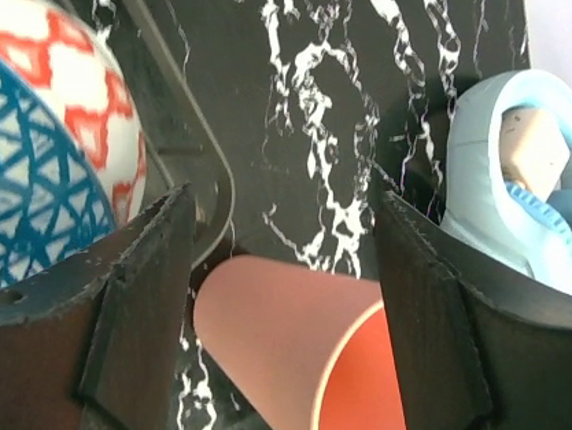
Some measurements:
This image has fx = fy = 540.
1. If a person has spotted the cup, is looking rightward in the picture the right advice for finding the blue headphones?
yes
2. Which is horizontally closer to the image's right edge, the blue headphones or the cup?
the blue headphones
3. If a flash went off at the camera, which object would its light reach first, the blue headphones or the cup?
the cup
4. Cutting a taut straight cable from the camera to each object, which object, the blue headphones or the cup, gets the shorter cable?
the cup
